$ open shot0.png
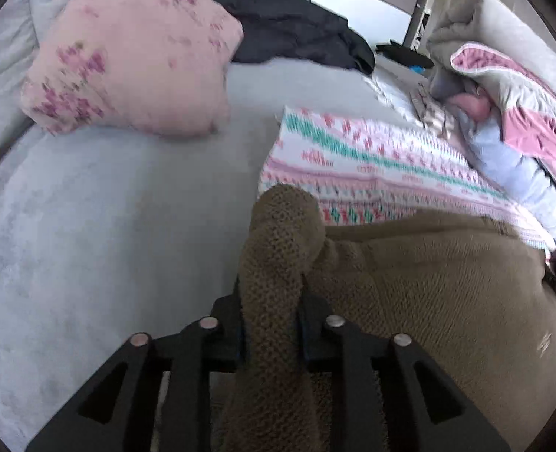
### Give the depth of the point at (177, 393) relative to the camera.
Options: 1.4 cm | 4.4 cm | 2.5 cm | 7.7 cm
4.4 cm

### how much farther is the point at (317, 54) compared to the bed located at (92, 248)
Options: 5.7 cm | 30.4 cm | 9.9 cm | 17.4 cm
30.4 cm

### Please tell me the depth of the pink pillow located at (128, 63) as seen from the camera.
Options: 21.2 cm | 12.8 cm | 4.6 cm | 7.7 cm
12.8 cm

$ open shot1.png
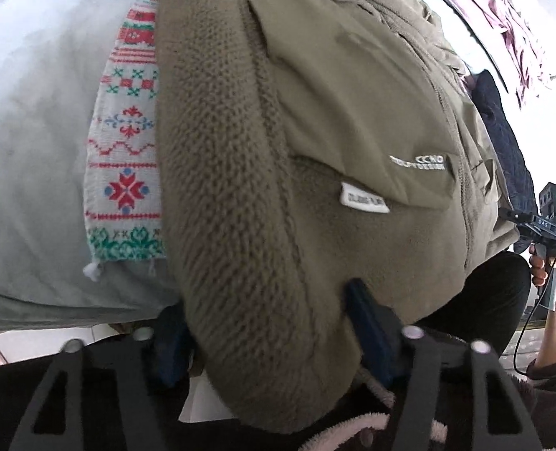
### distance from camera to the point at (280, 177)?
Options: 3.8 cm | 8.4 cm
8.4 cm

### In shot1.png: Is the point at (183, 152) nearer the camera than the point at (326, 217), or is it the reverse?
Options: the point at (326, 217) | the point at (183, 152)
the point at (183, 152)

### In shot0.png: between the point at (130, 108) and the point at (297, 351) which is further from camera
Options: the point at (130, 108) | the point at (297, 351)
the point at (130, 108)

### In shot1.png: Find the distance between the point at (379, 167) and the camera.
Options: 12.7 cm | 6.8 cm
12.7 cm

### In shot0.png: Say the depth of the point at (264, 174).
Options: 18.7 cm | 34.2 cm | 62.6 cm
18.7 cm

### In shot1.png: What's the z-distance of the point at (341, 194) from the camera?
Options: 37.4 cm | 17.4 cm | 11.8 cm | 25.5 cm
11.8 cm

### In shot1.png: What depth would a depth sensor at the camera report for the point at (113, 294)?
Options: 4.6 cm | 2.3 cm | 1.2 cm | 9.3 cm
9.3 cm

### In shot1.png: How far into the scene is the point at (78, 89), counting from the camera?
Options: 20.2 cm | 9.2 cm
9.2 cm

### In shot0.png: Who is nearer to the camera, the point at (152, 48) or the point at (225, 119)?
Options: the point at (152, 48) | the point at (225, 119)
the point at (152, 48)

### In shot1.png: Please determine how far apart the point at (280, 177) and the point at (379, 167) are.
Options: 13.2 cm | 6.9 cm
6.9 cm

